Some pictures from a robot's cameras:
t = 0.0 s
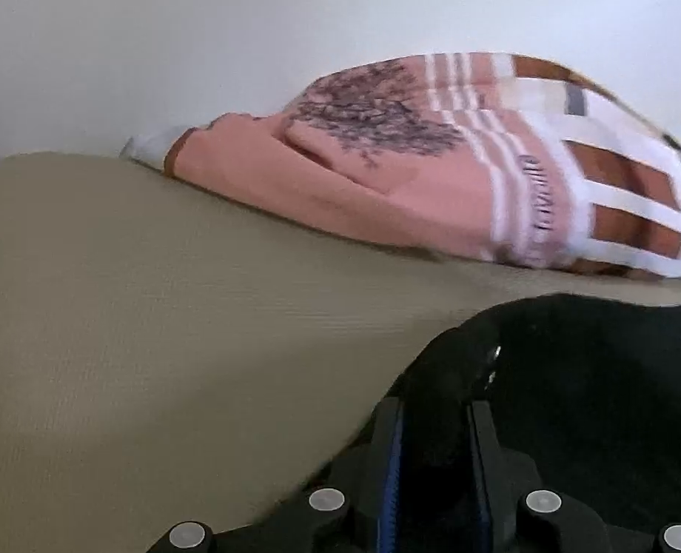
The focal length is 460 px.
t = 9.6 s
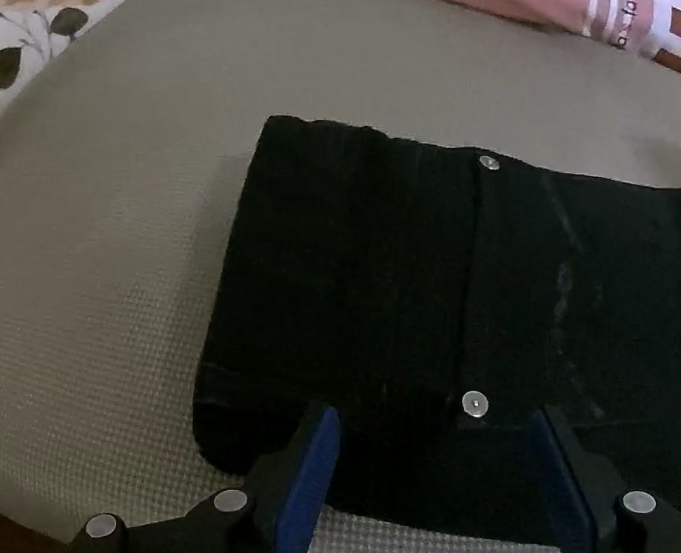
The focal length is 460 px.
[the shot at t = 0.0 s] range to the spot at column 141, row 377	24 cm.
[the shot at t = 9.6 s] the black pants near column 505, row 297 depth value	17 cm.
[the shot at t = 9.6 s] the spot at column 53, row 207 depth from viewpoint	23 cm.
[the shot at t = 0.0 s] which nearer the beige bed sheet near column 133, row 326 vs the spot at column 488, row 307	The beige bed sheet near column 133, row 326.
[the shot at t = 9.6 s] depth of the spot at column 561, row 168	26 cm.
